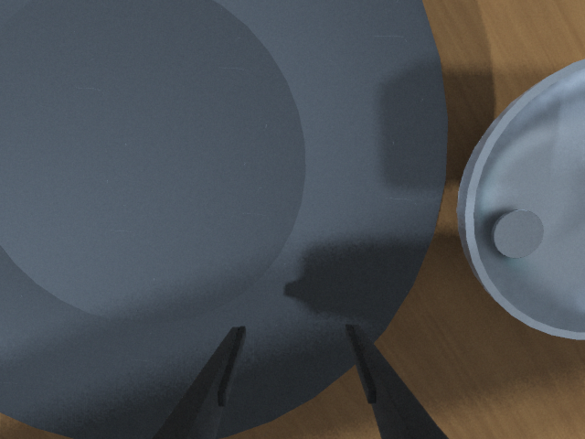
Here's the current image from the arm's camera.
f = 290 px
the coin lateral offset from jaws: 10 cm right
lateral move to align with the bowl near (540, 187): 11 cm right
forward reach from the gripper tips to the plate near (206, 198): 4 cm
fingers to the coin forward along the tool axis: 3 cm
lateral and vertical fingertip move to point (26, 383): 13 cm left, 4 cm down
the plate near (206, 198) L/R of the jaws: Left
point (90, 209) left or right of hand: Left
